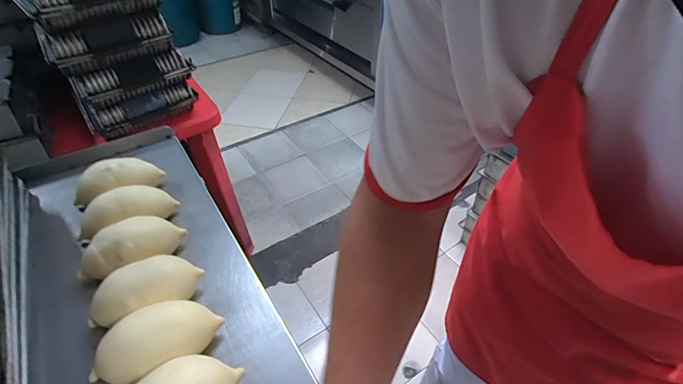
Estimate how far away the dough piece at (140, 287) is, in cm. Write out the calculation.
Edges: (90, 310), (204, 270)
True size ≈ 14.9 cm
Size in the image = √((204 - 90)² + (310 - 270)²) = 121 px
Focal length ≈ 360 px
Distance from the camera = focal length · true size / size in the image = 360 · 14.9 / 121 = 44.3 cm
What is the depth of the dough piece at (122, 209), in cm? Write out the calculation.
Edges: (80, 229), (179, 202)
True size ≈ 15.6 cm
Size in the image = √((179 - 80)² + (229 - 202)²) = 103 px
Distance from the camera = focal length · true size / size in the image = 360 · 15.6 / 103 = 54.5 cm
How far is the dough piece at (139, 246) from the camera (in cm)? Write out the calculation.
Edges: (80, 268), (186, 231)
True size ≈ 15.5 cm
Size in the image = √((186 - 80)² + (268 - 231)²) = 112 px
Distance from the camera = focal length · true size / size in the image = 360 · 15.5 / 112 = 49.8 cm
